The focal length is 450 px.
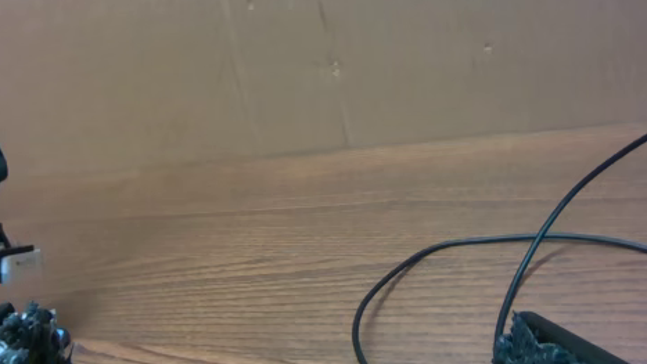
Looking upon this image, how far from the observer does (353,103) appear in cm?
62.4

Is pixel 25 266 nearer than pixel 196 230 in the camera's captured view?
Yes

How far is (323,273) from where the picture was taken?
41.7 cm

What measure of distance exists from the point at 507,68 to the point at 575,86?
79 mm

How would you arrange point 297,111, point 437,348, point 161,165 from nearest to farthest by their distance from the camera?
point 437,348
point 297,111
point 161,165

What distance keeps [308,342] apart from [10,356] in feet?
0.967

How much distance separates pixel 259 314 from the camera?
0.385 m

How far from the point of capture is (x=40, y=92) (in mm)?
751

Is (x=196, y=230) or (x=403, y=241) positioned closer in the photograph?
(x=403, y=241)

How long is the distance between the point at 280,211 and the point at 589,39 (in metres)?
0.401

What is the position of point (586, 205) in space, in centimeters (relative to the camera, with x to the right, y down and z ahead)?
(23.9, 2.1, 42.7)

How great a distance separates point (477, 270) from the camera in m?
0.382

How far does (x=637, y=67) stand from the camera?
0.521 meters

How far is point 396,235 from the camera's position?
1.460ft

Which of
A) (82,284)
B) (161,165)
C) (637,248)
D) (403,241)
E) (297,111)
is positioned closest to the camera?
(637,248)

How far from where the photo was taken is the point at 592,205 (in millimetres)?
426

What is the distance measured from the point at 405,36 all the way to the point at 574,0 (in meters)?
0.184

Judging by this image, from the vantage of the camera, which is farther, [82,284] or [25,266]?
[82,284]

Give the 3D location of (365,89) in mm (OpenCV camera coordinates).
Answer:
(55, -126, 610)

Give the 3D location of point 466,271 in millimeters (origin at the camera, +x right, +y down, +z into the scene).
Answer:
(117, 74, 383)

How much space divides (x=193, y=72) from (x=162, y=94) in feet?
0.234

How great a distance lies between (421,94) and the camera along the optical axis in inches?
23.43

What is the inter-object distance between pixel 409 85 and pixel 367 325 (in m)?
0.348
